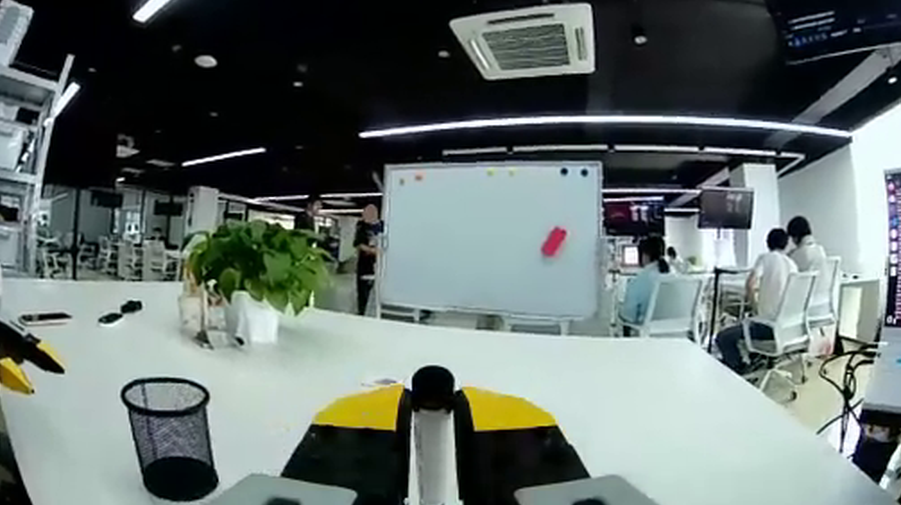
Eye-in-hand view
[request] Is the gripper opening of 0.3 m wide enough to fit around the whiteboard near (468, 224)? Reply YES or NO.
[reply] NO
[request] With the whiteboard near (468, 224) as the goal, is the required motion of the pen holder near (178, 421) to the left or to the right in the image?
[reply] right
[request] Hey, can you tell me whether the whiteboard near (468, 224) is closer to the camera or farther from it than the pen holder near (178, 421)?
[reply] farther
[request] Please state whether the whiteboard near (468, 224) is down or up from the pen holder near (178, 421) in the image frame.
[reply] up
